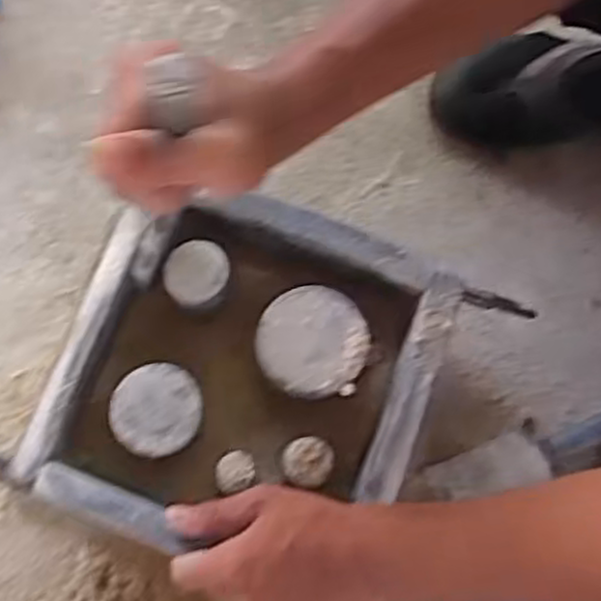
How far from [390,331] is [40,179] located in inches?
12.89

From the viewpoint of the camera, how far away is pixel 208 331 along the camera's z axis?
587mm

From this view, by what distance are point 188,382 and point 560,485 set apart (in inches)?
9.48

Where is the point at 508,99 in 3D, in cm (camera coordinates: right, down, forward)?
(17.7, -17.4, 67.7)

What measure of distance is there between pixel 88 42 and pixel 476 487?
0.501 metres

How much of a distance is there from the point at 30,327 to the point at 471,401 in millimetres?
370

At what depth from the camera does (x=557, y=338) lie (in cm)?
67.8

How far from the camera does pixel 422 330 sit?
537mm

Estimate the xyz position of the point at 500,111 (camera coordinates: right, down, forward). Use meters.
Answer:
(0.172, -0.165, 0.684)

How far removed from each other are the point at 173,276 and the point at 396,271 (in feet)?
0.513

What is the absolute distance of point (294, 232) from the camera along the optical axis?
54.3 centimetres

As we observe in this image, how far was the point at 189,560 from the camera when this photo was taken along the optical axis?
0.483 m

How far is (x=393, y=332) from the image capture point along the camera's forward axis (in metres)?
0.589

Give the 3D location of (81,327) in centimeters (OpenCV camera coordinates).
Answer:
(-15.0, 1.8, 51.9)

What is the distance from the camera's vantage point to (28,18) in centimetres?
67.7

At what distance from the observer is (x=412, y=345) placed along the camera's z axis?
0.536 m

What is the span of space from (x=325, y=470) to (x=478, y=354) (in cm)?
21.2

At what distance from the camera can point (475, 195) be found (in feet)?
2.291
